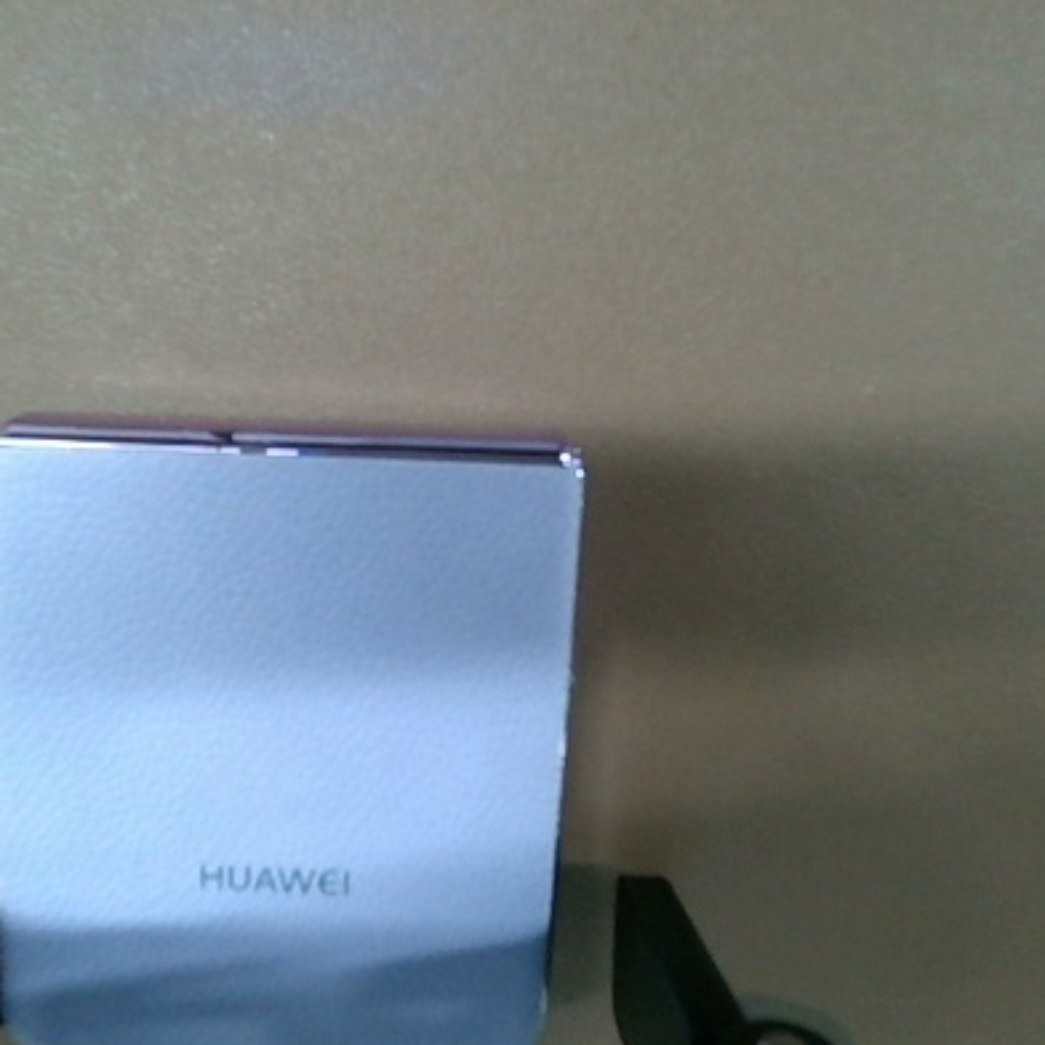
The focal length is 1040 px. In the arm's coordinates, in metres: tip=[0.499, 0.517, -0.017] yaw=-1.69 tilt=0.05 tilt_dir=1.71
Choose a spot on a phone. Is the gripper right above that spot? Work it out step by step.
Phone: pixel (281, 745)
Going straight down, the gripper lands at: (322, 902)
Gap right in the image ≈ -0.001 m
Gap up in the image ≈ 0.035 m
Image right, in the arm's axes = (cos(yaw), sin(yaw)) = (cos(-1.69), sin(-1.69)) = (-0.119, -0.993)
Image up, in the arm's axes = (-sin(yaw), cos(yaw)) = (0.993, -0.119)
Move = gap right × image right + gap up × image up = -0.001 × (-0.119, -0.993) + 0.035 × (0.993, -0.119) = (0.035, -0.003) m
Target = tip + move = (0.499, 0.517) + (0.035, -0.003) = (0.534, 0.514) m
Distance to move = √(0.035² + (-0.003)²) = 0.035 m
Lined up (within 0.02 m)? 0.035 ≥ 0.02, so no
